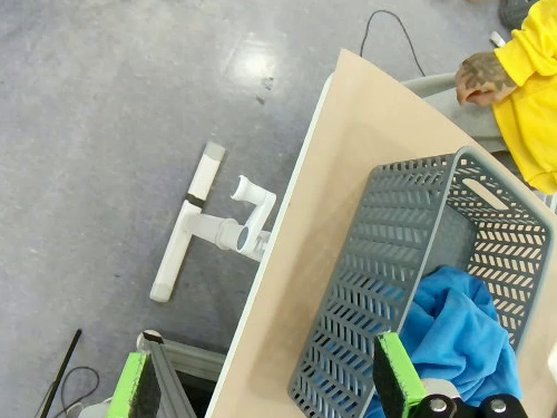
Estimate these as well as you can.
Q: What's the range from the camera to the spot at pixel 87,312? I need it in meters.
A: Approximately 1.110 m.
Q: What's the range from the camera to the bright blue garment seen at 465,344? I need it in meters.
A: Approximately 0.303 m.
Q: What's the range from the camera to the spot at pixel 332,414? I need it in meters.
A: Approximately 0.324 m.
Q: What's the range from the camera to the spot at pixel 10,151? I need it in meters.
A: Approximately 0.993 m.
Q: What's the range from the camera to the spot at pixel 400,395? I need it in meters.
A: Approximately 0.100 m.
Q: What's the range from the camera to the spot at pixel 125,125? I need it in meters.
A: Approximately 1.135 m.
